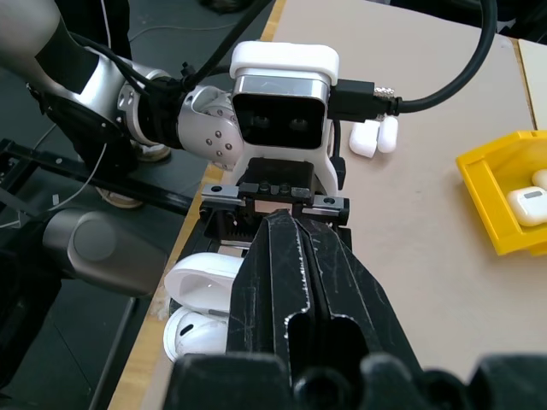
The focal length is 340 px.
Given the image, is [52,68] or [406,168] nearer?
[52,68]

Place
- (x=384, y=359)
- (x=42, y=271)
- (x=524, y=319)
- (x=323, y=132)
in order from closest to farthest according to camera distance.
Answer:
(x=384, y=359) → (x=323, y=132) → (x=524, y=319) → (x=42, y=271)

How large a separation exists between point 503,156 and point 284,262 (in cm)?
40.6

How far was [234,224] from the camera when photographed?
17.2 centimetres

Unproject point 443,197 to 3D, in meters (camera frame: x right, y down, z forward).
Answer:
(0.201, -0.007, 0.382)

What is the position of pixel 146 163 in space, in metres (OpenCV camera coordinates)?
(-0.436, -0.145, 1.207)

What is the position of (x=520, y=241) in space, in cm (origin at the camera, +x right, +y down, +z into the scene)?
(24.0, 3.6, 31.6)

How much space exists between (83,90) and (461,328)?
1.311 ft

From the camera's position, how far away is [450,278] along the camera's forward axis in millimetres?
334

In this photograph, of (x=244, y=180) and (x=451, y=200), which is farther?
(x=451, y=200)

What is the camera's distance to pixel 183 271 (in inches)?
5.02

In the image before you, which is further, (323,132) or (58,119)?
(58,119)

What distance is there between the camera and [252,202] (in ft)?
0.544

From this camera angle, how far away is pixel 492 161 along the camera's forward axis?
37.4 cm

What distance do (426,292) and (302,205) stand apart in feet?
0.750

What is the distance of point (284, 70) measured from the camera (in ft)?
0.461

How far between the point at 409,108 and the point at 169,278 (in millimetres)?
127

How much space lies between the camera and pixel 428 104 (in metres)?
0.148

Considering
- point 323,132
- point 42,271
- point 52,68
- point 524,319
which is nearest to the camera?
point 323,132

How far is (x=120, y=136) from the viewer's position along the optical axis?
1.015 ft

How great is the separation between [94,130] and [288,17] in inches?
14.86

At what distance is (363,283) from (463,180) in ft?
1.302

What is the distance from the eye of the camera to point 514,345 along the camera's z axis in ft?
1.012
